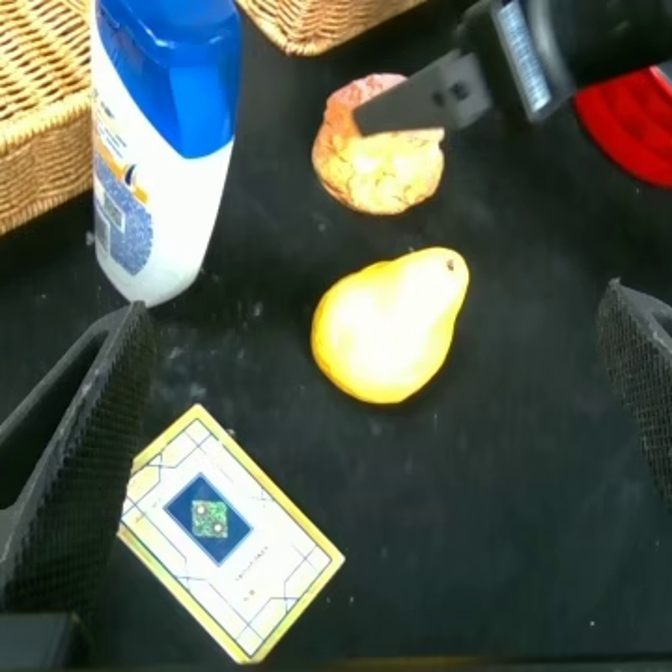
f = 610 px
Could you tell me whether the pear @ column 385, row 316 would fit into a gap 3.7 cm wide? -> No.
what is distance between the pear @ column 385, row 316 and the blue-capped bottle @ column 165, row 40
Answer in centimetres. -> 15.6 cm.
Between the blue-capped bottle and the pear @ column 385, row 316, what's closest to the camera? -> The blue-capped bottle.
